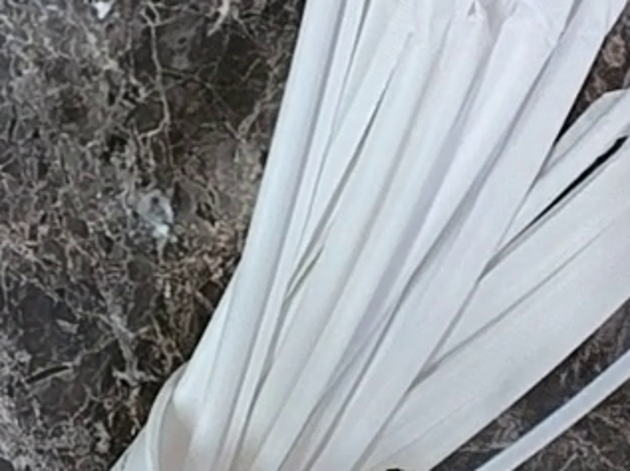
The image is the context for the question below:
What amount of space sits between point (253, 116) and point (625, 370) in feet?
0.422

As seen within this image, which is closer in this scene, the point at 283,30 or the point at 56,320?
the point at 283,30

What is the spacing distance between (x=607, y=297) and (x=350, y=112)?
0.290 ft

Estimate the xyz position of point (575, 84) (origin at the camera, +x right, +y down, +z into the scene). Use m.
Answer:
(0.065, -0.035, 0.157)

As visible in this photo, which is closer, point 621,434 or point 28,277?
point 28,277

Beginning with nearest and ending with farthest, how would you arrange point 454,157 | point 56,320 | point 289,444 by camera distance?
point 454,157 → point 289,444 → point 56,320

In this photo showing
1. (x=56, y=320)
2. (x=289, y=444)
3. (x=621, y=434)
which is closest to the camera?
(x=289, y=444)

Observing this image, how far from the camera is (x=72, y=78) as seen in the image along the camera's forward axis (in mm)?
153

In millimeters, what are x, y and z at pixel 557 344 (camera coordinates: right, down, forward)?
(66, 30, 175)

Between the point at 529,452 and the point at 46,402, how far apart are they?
14.9 cm

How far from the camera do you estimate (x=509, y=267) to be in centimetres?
17.3

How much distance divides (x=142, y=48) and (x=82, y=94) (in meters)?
0.019

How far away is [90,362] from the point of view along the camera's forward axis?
197 millimetres

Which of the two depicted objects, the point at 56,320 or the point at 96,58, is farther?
the point at 56,320

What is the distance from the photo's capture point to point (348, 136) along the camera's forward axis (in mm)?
137

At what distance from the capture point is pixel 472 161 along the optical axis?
0.145 m

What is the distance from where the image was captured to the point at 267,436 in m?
0.163

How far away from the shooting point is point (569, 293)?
0.171 metres

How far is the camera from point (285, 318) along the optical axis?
0.494ft

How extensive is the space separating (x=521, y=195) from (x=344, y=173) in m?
0.051

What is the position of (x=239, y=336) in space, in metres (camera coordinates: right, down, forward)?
(-0.017, 0.023, 0.151)

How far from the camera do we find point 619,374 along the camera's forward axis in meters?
0.184

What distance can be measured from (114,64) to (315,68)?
0.052 meters
